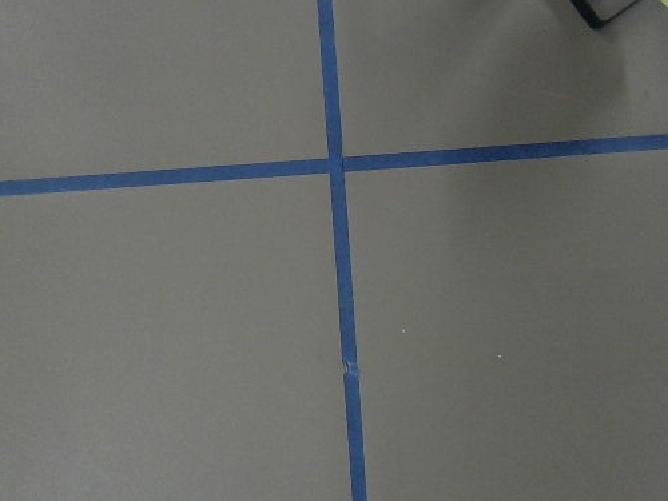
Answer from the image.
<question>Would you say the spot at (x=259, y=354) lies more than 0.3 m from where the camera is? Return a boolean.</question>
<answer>True</answer>
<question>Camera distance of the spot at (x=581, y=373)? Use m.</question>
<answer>0.417 m.</answer>
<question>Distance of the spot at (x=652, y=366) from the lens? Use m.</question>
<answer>0.416 m.</answer>
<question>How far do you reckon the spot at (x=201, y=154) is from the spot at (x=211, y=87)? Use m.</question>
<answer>0.044 m.</answer>
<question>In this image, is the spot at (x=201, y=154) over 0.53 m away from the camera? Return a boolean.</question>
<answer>False</answer>
